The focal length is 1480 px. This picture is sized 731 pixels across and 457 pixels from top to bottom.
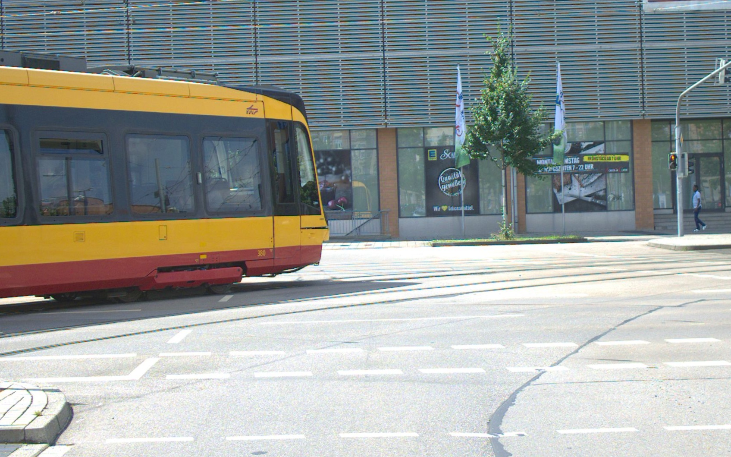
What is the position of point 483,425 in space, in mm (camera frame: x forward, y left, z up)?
(9735, -775, -1288)

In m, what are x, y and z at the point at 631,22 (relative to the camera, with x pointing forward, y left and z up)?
(61.27, -11.03, 8.51)

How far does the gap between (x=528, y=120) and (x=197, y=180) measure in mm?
28757

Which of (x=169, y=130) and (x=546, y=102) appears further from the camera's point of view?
(x=546, y=102)

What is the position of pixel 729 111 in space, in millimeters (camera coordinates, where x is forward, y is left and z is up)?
(61126, -15059, 4833)

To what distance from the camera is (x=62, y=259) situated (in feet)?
65.6

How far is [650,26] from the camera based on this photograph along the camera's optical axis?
201 ft

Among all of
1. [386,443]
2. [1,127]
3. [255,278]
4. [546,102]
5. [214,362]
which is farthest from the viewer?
[546,102]

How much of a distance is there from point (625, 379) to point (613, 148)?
51133 millimetres

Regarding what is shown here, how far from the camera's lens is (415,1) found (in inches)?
2433

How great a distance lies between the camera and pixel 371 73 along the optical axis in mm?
61810

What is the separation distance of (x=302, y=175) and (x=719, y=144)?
42.8m

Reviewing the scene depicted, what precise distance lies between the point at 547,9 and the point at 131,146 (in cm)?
3947

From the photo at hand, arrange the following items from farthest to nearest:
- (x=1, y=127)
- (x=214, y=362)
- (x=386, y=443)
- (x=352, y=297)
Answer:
(x=352, y=297)
(x=1, y=127)
(x=214, y=362)
(x=386, y=443)

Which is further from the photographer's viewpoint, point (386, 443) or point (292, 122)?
point (292, 122)

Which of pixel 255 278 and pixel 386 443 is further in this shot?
pixel 255 278

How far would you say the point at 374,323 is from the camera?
17.1 meters

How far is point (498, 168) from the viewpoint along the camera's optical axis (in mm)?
62349

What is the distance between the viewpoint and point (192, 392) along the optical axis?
1144 centimetres

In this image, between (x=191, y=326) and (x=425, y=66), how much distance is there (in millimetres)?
45463

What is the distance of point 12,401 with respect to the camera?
33.5 ft

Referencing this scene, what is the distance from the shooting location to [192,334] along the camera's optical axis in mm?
15794

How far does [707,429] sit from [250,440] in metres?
2.93
